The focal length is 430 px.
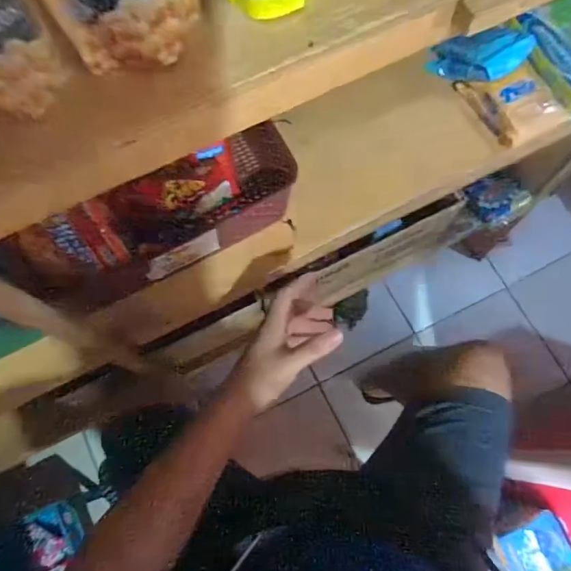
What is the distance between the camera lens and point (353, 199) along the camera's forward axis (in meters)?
0.64

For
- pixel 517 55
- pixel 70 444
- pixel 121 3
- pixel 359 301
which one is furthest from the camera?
pixel 359 301

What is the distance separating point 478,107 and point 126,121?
1.785 ft

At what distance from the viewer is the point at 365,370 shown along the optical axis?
1127mm

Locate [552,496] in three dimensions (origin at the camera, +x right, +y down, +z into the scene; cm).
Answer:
(46.3, 36.6, 69.9)

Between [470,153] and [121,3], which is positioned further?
[470,153]

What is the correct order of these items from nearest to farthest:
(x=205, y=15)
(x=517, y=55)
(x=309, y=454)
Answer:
1. (x=205, y=15)
2. (x=517, y=55)
3. (x=309, y=454)

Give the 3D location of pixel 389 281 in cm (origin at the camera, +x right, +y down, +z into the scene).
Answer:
(27.8, -0.5, 114.4)

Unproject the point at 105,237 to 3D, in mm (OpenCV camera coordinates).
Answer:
(-201, -51, 490)

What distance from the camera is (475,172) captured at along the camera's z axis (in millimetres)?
639

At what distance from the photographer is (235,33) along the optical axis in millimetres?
314

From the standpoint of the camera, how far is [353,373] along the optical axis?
113.1 cm

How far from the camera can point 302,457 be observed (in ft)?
3.42

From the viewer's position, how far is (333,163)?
0.64m

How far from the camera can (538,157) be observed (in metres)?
0.85

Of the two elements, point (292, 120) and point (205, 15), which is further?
point (292, 120)

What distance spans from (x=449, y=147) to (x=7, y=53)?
1.855 ft

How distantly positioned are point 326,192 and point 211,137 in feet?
1.06

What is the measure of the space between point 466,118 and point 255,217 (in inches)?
13.69

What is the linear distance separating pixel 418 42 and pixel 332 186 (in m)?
0.29

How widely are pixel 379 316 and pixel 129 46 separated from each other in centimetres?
96.5

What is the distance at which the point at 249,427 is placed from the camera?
1.04 meters
